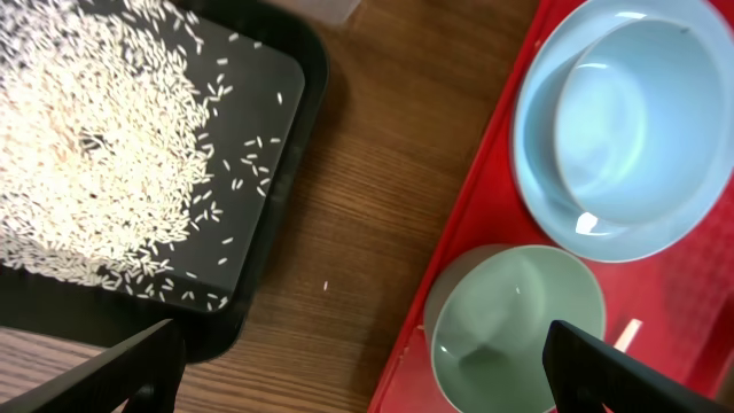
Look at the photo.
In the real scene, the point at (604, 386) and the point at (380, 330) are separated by 198 millimeters, point to point.
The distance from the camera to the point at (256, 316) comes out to 240 millimeters.
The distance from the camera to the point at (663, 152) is 259 millimeters.
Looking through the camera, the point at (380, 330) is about 260 millimeters away.
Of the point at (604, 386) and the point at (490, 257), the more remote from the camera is the point at (490, 257).
